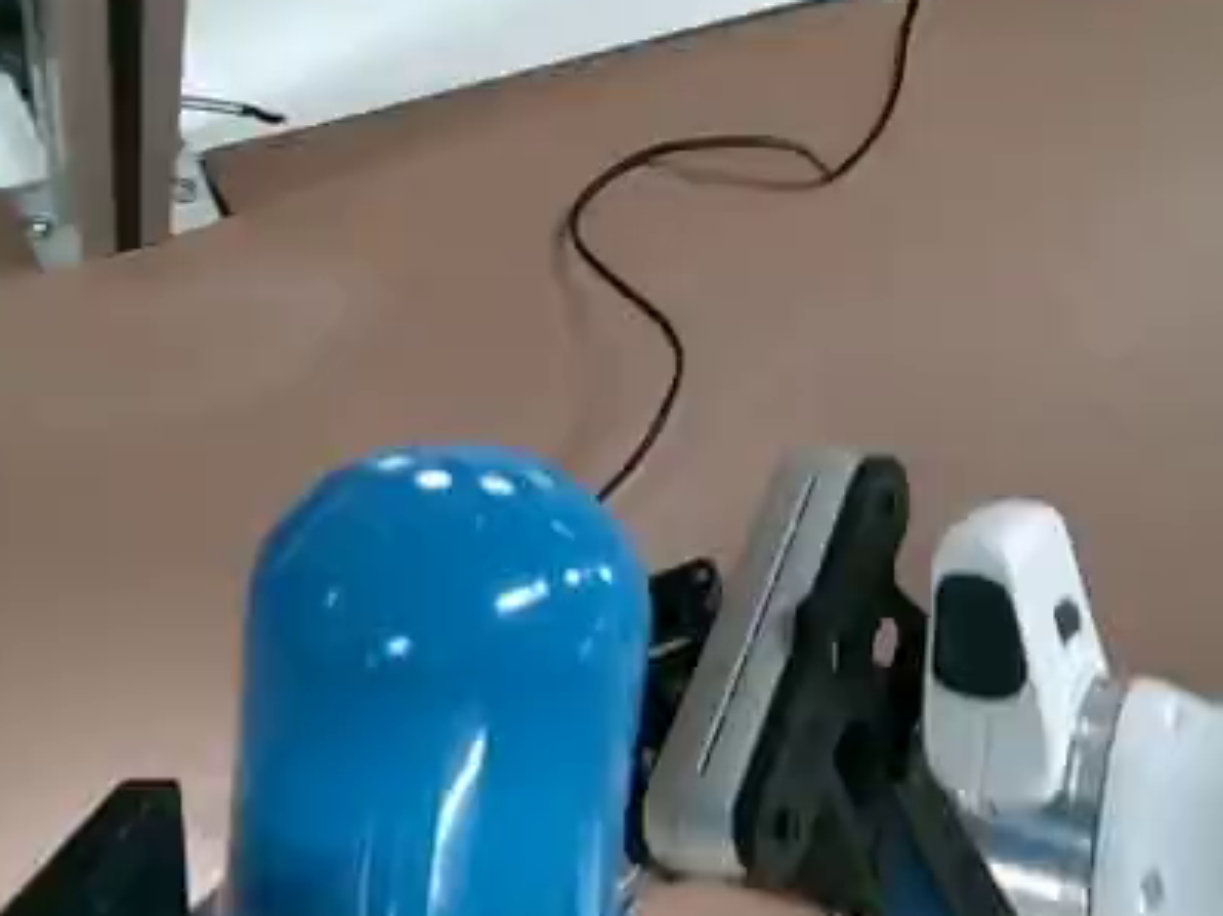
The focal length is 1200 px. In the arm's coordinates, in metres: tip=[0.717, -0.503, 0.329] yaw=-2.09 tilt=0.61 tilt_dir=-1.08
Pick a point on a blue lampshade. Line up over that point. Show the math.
Blue lampshade: pixel (440, 708)
Where the gripper would land: (541, 799)
Error right in the image ≈ -0.018 m
Error up in the image ≈ 0.008 m
Image right, in the arm's axes = (cos(yaw), sin(yaw)) = (cos(-2.09), sin(-2.09)) = (-0.496, -0.868)
Image up, in the arm's axes = (-sin(yaw), cos(yaw)) = (0.868, -0.496)
Move = error right * image right + error up * image up = -0.018 * (-0.496, -0.868) + 0.008 * (0.868, -0.496) = (0.016, 0.012) m
Goal = tip + move = (0.717, -0.503) + (0.016, 0.012) = (0.733, -0.491) m
Length of the move = sqrt(0.016^2 + 0.012^2) = 0.02000 m
Already lined up (within 0.02 m)? 0.02000 >= 0.02, so no
